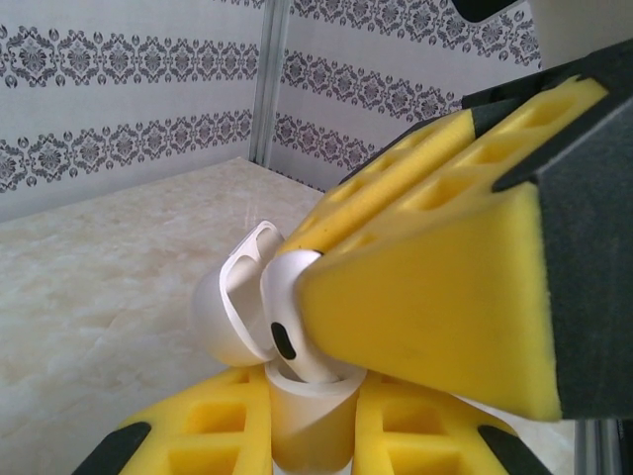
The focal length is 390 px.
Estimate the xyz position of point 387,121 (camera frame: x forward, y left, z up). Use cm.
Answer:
(75.6, -15.0, 23.2)

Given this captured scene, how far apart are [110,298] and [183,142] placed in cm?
40.4

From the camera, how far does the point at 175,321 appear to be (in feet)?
1.389

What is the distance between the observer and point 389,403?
0.070 meters

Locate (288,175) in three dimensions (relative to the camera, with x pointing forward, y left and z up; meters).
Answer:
(0.930, 0.052, 0.155)

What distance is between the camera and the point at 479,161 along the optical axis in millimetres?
69

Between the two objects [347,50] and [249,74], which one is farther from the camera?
[249,74]

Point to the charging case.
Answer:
(237, 318)

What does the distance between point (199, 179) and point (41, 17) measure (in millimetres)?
337

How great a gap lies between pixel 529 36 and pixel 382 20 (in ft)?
0.812

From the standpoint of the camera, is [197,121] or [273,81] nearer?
[197,121]

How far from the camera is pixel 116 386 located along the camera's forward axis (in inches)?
13.51

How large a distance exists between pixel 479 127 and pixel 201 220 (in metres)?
0.565

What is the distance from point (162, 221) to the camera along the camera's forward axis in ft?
1.950

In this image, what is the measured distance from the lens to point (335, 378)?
7.6 cm

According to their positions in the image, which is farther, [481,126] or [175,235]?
[175,235]

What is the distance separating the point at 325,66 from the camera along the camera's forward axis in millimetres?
787

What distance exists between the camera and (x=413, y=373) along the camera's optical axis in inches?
2.39
